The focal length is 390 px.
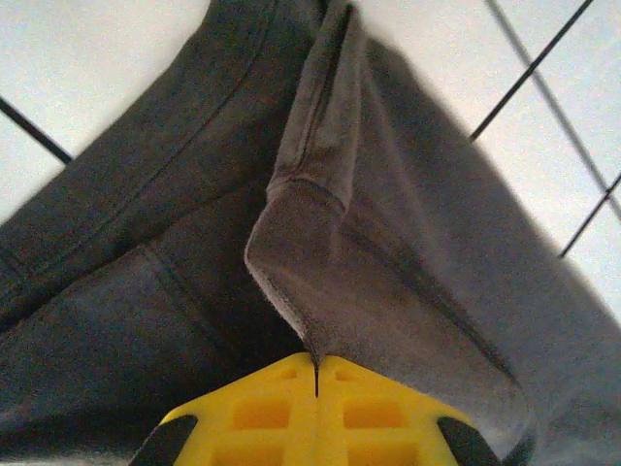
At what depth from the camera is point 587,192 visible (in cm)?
23.8

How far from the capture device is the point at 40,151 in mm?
141

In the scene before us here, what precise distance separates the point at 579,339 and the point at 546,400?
4.4cm

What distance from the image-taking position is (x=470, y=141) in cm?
19.8

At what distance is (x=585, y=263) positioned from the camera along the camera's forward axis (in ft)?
0.799

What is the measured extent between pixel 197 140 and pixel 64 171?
0.050m

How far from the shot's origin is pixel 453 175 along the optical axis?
188 millimetres

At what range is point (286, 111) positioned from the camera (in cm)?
16.5

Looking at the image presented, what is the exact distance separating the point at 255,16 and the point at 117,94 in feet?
0.207

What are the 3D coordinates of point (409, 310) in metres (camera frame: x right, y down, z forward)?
(0.046, 0.034, 0.175)

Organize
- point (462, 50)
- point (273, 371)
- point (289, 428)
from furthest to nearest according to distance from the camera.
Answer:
point (462, 50)
point (273, 371)
point (289, 428)

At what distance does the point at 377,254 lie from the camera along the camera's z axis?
0.170 m

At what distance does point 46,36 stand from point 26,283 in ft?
0.293

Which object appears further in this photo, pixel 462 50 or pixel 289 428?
pixel 462 50

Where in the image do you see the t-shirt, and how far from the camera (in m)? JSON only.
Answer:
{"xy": [408, 223], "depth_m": 0.175}

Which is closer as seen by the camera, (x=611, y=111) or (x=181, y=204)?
(x=181, y=204)

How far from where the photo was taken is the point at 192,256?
5.73 inches

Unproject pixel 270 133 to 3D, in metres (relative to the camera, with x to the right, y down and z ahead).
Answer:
(-0.016, -0.043, 0.164)
